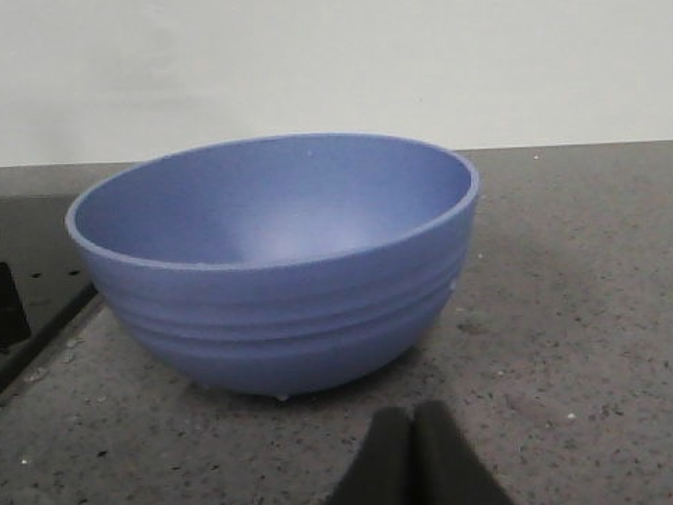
Tell me the width of the light blue bowl in the real world. (Unit: inches) Answer in JSON.
=> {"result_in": 4.8}
From where this photo was taken, how far away is the light blue bowl, in inches? Answer in JSON.
=> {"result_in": 7.6}
